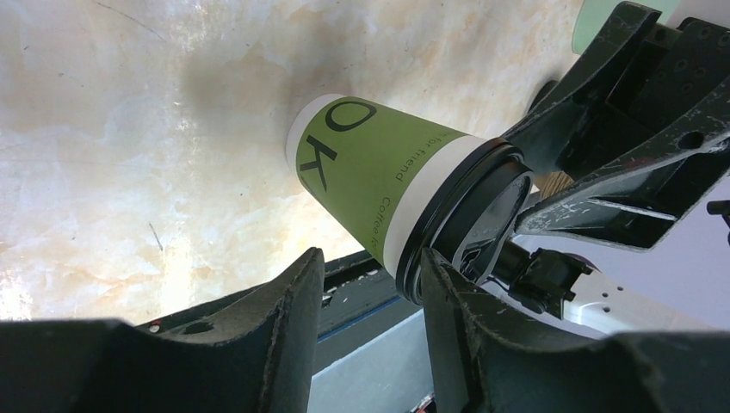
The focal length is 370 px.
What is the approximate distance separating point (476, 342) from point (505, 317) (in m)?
0.01

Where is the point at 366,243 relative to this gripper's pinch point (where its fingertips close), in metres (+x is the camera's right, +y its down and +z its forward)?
(-0.002, -0.002, 0.026)

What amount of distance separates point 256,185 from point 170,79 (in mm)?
77

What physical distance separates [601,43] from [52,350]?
25.0 cm

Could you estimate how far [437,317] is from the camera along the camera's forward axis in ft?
0.34

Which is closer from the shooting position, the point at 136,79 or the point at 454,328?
the point at 454,328

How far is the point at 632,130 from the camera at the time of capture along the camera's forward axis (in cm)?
20.7

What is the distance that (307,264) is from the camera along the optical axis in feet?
0.39

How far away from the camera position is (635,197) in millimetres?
187

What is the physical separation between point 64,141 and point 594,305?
0.54 metres

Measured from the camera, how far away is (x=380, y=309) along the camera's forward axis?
430 millimetres

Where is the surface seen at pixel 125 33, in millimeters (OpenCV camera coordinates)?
(-93, -66, 139)

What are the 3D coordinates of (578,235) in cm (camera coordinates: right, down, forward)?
(10.7, 1.5, 19.1)

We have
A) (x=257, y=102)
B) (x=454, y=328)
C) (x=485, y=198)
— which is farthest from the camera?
(x=257, y=102)

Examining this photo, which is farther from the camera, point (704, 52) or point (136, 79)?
point (704, 52)

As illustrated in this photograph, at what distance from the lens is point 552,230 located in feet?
0.61

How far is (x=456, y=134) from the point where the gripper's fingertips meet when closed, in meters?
0.07

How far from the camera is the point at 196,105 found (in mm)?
172

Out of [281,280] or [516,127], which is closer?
[281,280]

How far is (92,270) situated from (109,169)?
5.4 cm

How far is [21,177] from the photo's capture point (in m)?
0.14

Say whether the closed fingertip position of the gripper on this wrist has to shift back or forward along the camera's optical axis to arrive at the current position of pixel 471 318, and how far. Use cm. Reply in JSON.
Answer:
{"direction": "back", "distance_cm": 7.2}

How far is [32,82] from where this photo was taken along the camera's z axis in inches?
5.03

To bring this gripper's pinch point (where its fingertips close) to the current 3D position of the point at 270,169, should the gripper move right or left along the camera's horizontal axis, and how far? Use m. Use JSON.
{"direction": "left", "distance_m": 0.060}

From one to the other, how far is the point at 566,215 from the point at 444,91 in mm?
169

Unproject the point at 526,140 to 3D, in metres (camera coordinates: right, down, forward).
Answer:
(0.089, -0.038, 0.211)

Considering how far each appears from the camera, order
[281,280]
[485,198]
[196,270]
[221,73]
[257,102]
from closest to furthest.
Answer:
[281,280] → [485,198] → [221,73] → [257,102] → [196,270]
